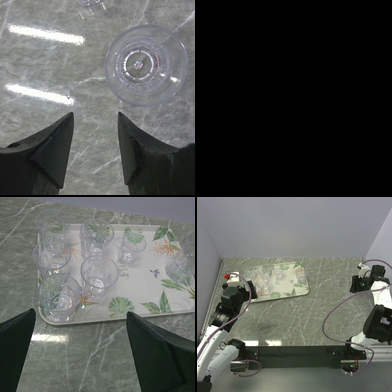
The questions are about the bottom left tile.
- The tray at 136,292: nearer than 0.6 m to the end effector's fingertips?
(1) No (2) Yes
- (2)
